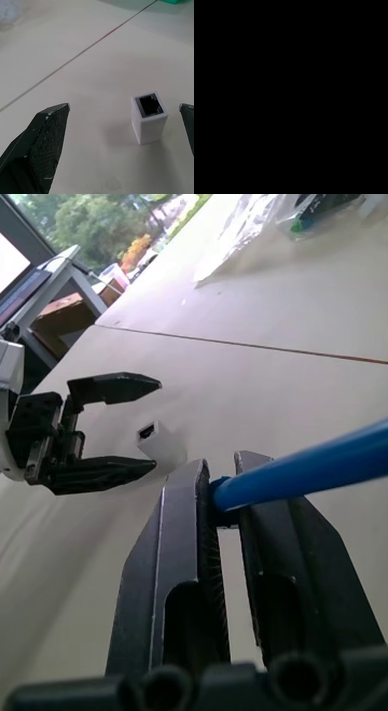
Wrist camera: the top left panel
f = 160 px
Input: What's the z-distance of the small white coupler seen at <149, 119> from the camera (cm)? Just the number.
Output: 9.8
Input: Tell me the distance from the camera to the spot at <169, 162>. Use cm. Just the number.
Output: 11.1
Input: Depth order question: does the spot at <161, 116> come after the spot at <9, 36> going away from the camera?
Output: No.
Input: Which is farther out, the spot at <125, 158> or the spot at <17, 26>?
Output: spot at <17, 26>
